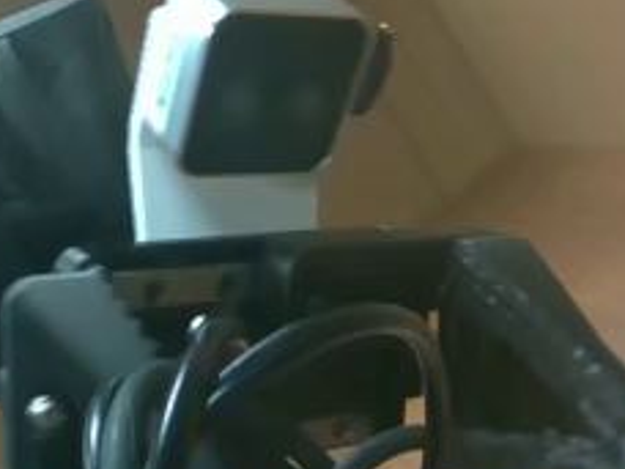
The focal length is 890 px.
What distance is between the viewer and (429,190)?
113.8 centimetres

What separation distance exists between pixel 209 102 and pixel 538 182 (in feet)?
2.95

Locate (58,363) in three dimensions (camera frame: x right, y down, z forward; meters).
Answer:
(-0.053, 0.027, 0.180)

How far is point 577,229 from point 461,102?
0.860ft

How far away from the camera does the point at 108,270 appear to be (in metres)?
0.22

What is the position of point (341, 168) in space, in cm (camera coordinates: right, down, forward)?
(2.9, -7.9, 110.0)

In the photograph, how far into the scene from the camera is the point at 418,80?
1119 millimetres

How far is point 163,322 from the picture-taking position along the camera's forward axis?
9.07 inches

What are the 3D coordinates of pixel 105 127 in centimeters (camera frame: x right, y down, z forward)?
(-6.5, -3.3, 27.1)

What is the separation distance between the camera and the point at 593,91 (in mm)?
991

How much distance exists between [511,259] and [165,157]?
9.1cm

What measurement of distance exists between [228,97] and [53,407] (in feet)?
0.28

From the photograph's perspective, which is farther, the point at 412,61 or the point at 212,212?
the point at 412,61

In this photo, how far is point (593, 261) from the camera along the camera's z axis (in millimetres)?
880

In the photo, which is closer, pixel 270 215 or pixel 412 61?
pixel 270 215

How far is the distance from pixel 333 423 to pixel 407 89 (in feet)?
2.98

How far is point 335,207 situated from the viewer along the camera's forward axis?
43.48 inches

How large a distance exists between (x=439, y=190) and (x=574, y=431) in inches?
36.80

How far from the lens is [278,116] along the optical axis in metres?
0.23

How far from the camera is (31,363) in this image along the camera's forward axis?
0.18m

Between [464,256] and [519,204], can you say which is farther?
[519,204]
